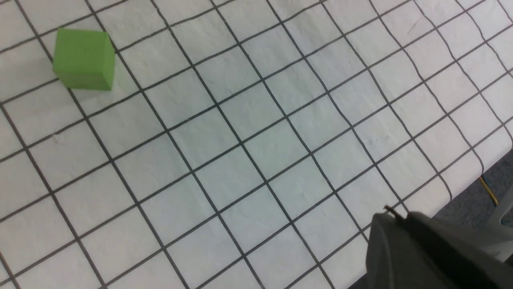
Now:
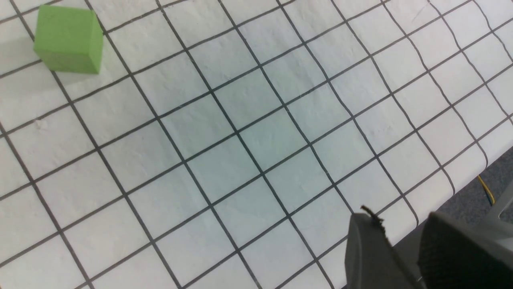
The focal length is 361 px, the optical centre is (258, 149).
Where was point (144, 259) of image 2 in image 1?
[156, 264]
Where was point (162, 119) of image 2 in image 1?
[171, 132]
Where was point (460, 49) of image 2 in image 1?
[454, 59]
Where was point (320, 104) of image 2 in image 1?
[320, 115]
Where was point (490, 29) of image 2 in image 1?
[484, 40]
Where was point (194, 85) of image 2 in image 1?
[201, 99]
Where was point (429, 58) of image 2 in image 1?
[424, 68]
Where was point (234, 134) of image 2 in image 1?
[239, 145]
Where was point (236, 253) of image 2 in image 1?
[242, 258]
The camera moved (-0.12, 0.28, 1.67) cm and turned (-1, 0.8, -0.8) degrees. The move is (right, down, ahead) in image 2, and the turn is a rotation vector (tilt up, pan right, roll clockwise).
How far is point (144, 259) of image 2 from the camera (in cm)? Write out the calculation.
Match in image 1: (156, 264)
Lens distortion: small
Without the rotation = (156, 264) rotated by (1, -0.8, 0.8) degrees = (150, 256)
Shift in x = 150 − 144 = 6 px, too small to triangulate
Depth by eye ≈ 26.5 cm
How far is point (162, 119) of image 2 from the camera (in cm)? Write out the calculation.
Match in image 1: (171, 132)
Lens distortion: small
Without the rotation = (171, 132) rotated by (1, -0.8, 0.8) degrees = (166, 124)
Shift in y = 124 − 119 = 5 px, too small to triangulate
Depth by eye ≈ 28.9 cm
